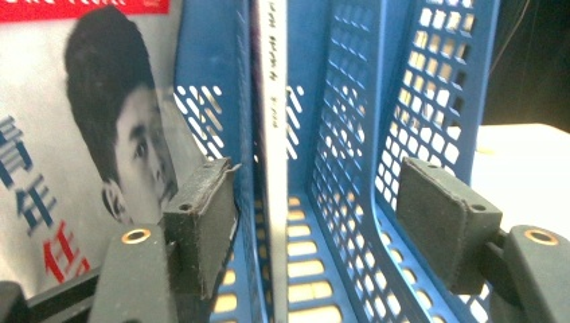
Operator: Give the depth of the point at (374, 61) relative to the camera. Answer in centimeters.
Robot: 18.6 cm
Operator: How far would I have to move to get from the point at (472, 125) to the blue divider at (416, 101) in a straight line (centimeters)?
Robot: 7.1 cm
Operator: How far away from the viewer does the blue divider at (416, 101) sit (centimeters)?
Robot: 27.5 cm
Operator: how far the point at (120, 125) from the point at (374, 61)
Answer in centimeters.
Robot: 15.6 cm
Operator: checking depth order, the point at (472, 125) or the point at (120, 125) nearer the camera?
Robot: the point at (120, 125)
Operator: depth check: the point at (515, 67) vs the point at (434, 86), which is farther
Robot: the point at (515, 67)
